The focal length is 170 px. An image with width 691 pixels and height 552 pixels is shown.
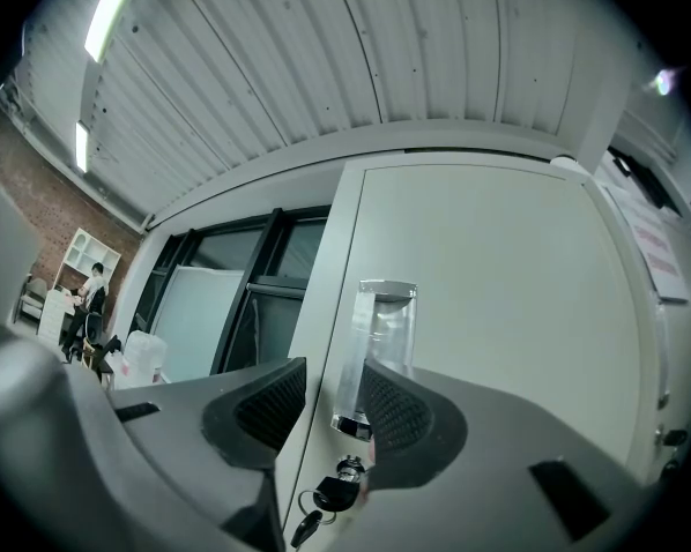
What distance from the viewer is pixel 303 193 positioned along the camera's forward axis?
4.057ft

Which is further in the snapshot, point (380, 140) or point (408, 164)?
point (380, 140)

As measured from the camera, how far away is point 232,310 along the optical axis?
1.029 m

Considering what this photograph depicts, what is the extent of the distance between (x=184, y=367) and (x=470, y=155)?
2062 millimetres

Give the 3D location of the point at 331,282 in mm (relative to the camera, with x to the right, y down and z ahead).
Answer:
(-11, 5, 137)

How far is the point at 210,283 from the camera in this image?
141.8 cm

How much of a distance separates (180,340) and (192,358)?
0.335 m

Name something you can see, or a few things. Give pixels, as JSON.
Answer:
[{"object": "white ribbed ceiling", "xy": [313, 67]}, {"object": "strip light", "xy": [106, 15]}]

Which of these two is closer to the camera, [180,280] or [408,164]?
[408,164]

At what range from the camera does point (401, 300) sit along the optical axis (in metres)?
0.125

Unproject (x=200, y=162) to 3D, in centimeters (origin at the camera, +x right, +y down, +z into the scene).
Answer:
(-147.4, -118.9, 126.9)

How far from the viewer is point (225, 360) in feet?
3.001

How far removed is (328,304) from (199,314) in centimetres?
179.5

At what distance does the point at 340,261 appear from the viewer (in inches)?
5.64

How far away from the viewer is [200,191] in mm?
1558

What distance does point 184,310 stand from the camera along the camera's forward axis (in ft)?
4.591

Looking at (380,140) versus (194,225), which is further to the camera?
(194,225)

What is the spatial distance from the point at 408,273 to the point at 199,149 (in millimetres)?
2117
